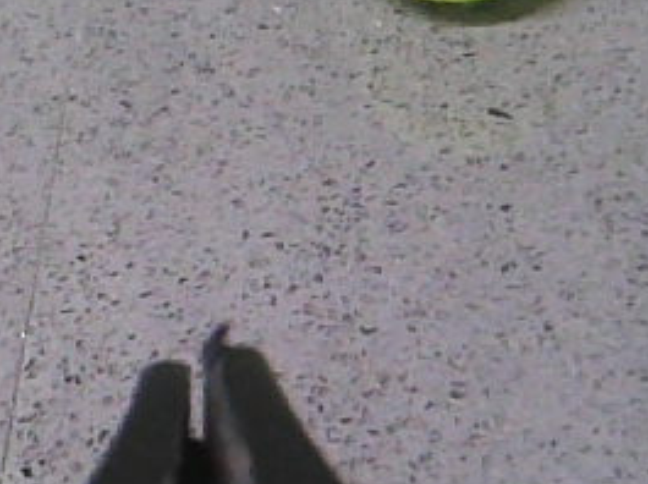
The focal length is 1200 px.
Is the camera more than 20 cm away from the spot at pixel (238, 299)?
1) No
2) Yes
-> 2) Yes
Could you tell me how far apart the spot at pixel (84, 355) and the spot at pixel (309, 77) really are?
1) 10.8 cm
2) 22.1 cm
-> 1) 10.8 cm
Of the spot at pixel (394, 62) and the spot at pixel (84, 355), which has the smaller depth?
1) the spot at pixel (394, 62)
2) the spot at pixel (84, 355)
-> 2) the spot at pixel (84, 355)
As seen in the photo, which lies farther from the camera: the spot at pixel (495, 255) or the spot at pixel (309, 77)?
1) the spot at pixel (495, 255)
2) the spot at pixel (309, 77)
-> 2) the spot at pixel (309, 77)
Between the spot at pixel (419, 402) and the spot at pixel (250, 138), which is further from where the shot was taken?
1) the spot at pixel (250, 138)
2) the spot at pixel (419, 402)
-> 1) the spot at pixel (250, 138)
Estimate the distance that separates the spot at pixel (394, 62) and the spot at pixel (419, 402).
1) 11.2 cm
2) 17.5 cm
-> 1) 11.2 cm
